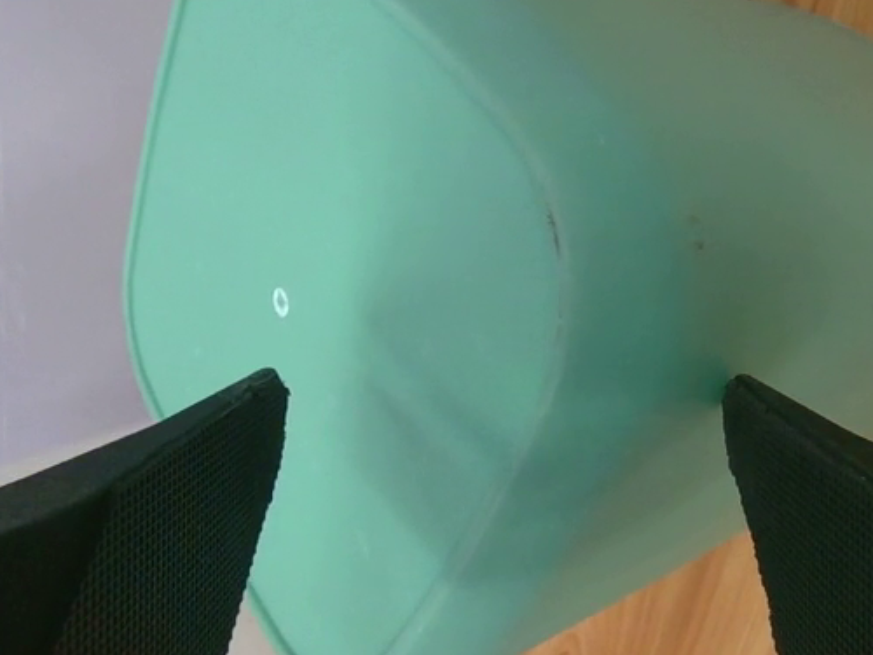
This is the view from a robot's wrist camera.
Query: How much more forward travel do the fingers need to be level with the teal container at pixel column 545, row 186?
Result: roughly 1.3 centimeters
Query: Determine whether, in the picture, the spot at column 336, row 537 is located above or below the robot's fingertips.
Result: below
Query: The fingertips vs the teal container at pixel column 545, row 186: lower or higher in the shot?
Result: lower
